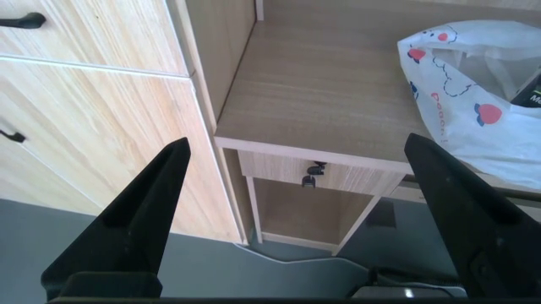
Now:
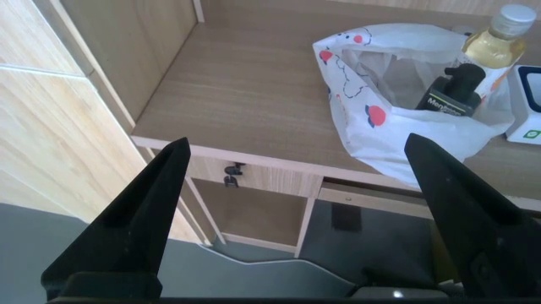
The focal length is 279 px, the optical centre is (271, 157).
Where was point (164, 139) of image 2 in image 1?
[248, 140]
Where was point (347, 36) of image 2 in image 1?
[431, 34]
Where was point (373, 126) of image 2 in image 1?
[482, 124]
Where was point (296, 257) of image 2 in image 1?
[334, 255]
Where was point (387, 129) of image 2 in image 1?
[500, 128]
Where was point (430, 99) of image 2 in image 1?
[534, 96]
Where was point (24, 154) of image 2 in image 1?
[83, 157]
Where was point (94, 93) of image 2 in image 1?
[190, 93]
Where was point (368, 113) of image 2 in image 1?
[477, 112]
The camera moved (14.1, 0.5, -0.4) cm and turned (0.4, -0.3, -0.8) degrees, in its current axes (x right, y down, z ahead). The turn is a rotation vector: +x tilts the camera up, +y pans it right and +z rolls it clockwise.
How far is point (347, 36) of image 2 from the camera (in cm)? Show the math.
Same point in image 1: (431, 34)
Lens distortion: small
Corrected for the turn = (431, 34) rotated by (-0.4, 0.3, 0.8) degrees = (434, 38)
Parallax in x = 434 - 347 = 87 px
Pixels from centre = 434 - 271 = 163 px
Depth = (focal length * move right - pixels from centre * move ahead) / parallax = (279 * 14.1 - 163 * (-0.4)) / 87 = (3933.9 - (-65.2)) / 87 = 3999.1 / 87 = 46.0 cm
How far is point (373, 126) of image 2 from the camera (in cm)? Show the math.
Same point in image 1: (482, 124)
Lens distortion: small
Corrected for the turn = (482, 124) rotated by (-0.4, 0.3, 0.8) degrees = (485, 129)
Parallax in x = 485 - 373 = 112 px
Pixels from centre = 485 - 271 = 214 px
Depth = (focal length * move right - pixels from centre * move ahead) / parallax = (279 * 14.1 - 214 * (-0.4)) / 112 = (3933.9 - (-85.6)) / 112 = 4019.5 / 112 = 35.9 cm
